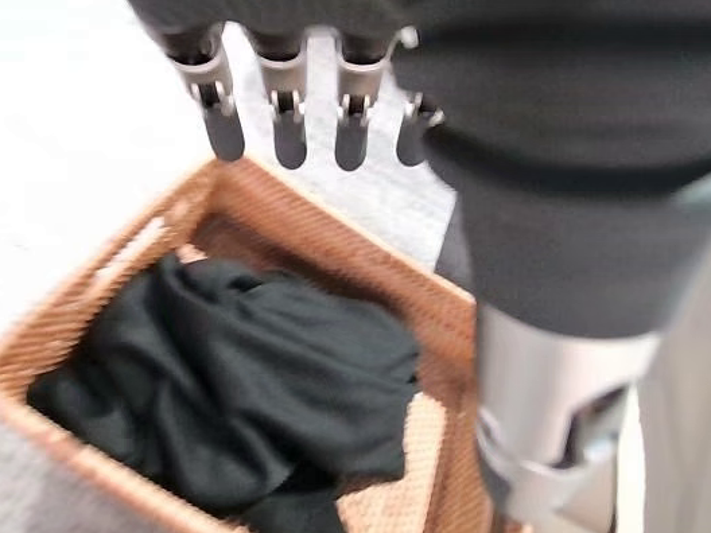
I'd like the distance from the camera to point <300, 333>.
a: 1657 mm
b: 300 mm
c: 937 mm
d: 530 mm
b: 300 mm
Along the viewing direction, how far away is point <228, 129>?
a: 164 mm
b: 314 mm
a: 164 mm
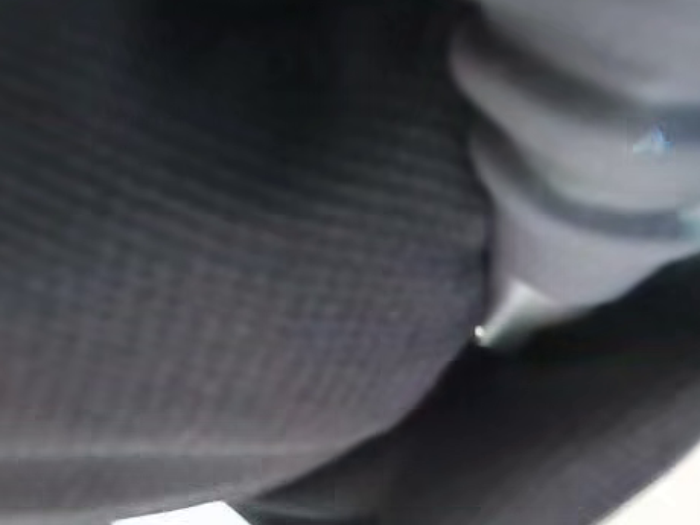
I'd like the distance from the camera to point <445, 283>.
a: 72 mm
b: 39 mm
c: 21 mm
a: 72 mm
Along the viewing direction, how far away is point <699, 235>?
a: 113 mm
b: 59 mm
b: 59 mm
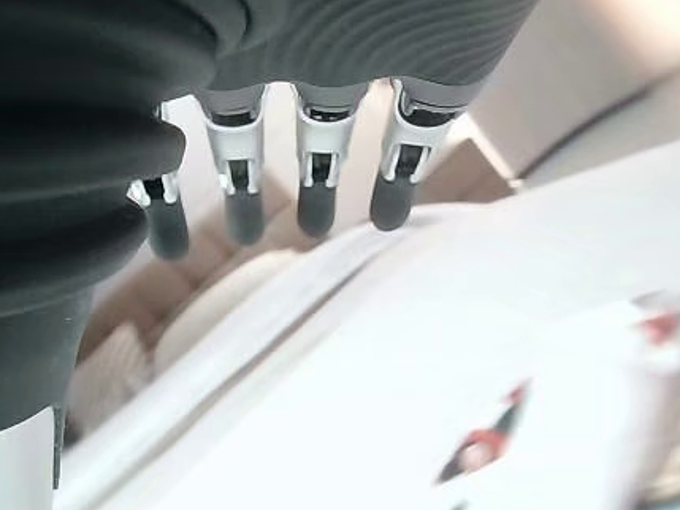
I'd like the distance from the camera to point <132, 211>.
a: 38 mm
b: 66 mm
b: 66 mm
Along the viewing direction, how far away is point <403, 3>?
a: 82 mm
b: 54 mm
a: 82 mm
